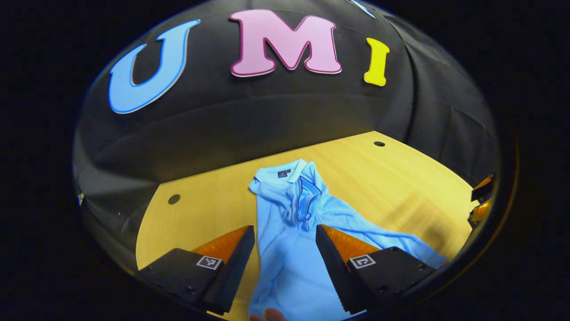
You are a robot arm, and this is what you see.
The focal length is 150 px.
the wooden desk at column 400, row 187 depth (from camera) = 0.28 metres
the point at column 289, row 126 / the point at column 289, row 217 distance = 0.33 metres
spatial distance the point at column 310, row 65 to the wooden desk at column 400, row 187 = 0.46 metres
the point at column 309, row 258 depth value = 0.18 metres
